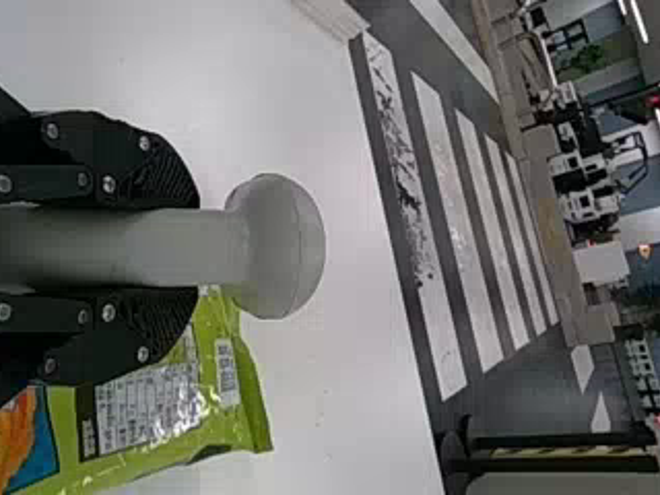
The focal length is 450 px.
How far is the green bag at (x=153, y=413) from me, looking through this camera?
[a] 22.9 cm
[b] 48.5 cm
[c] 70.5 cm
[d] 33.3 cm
[a] 22.9 cm

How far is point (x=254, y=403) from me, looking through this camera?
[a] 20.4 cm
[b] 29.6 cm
[b] 29.6 cm

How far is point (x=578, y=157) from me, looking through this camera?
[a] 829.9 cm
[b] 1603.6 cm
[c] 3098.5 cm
[a] 829.9 cm

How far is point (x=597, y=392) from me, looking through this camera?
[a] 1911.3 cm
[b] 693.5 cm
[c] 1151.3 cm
[b] 693.5 cm

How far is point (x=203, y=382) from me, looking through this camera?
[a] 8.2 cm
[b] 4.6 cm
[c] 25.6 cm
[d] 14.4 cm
[c] 25.6 cm

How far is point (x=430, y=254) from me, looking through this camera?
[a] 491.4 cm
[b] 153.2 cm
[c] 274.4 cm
[c] 274.4 cm

